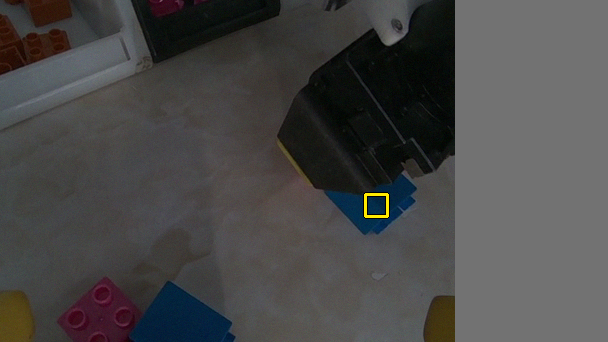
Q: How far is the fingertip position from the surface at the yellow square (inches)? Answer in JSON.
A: {"result_in": 6.5}
